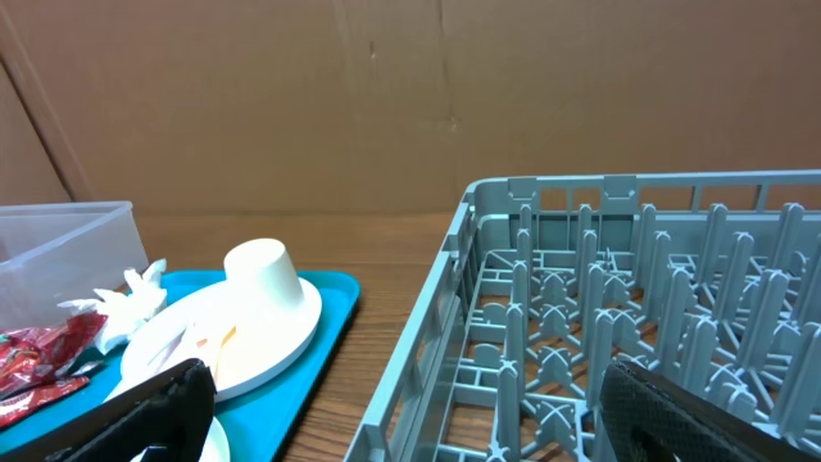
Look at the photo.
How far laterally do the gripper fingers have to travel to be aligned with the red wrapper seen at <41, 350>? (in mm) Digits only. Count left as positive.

+334

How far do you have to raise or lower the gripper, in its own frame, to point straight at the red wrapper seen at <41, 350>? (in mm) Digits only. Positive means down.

+186

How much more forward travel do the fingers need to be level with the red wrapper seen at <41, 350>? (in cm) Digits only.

22.1

